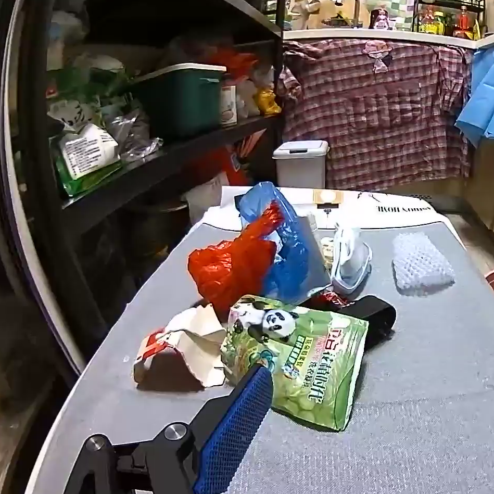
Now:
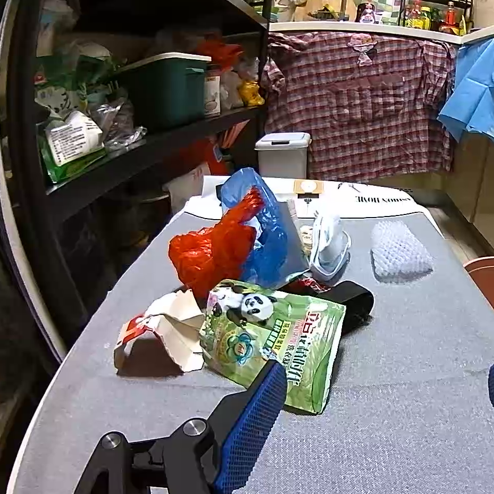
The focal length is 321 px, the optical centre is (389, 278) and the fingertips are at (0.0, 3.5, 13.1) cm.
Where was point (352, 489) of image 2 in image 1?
out of view
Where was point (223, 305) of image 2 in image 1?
[244, 321]
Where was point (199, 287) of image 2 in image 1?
[220, 301]
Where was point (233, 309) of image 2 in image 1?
[255, 326]
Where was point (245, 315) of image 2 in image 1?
[266, 331]
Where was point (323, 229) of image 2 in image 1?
[344, 242]
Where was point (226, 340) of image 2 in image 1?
[248, 357]
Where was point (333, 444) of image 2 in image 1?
[356, 461]
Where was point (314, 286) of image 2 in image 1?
[336, 300]
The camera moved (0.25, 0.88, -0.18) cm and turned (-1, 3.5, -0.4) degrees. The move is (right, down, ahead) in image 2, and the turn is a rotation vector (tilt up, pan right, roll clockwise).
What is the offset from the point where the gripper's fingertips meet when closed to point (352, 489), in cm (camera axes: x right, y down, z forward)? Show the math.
Match in image 1: out of view, so can't triangulate
Depth ~ 17.5 cm
Right of the camera ~ -2.4 cm
Down from the camera ~ 13.7 cm
From the fingertips = (right, down, depth) - fingertips = (-2.4, 13.7, 17.5) - (0.0, 3.5, 13.1) = (-2.4, 10.2, 4.4) cm
Between the fingers? no
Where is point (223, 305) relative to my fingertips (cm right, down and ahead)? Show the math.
Match in image 1: (244, 321)
Lens distortion: too large to triangulate
Depth ~ 23.9 cm
Right of the camera ~ -13.7 cm
Down from the camera ~ 2.2 cm
From the fingertips = (right, down, depth) - fingertips = (-13.7, 2.2, 23.9) - (0.0, 3.5, 13.1) = (-13.7, -1.3, 10.8) cm
Between the fingers? no
